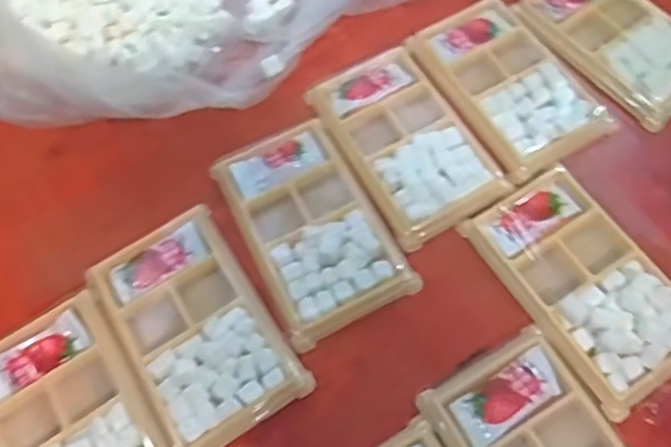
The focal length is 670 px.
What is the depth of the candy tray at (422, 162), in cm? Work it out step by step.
Endpoints: (356, 64), (459, 222)
Physical size ≈ 12.3 cm
Apparent size = √((459 − 356)² + (222 − 64)²) = 189 px
Depth = focal length × physical size ÷ apparent size = 670 × 12.3 ÷ 189 = 43.6 cm
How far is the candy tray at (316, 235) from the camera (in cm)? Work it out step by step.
Endpoints: (268, 136), (360, 318)
Physical size ≈ 12.4 cm
Apparent size = √((360 − 268)² + (318 − 136)²) = 204 px
Depth = focal length × physical size ÷ apparent size = 670 × 12.4 ÷ 204 = 40.7 cm
